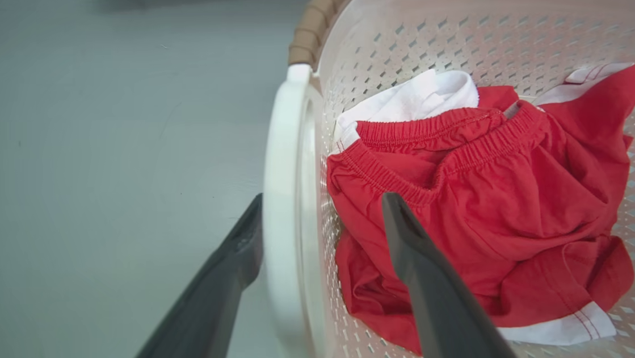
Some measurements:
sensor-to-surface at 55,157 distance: 0.252 metres.
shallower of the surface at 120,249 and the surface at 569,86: The surface at 569,86.
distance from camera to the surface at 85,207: 0.249 metres.
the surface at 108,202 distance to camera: 0.250 metres.
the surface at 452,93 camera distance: 0.206 metres.
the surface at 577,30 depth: 0.157 metres.
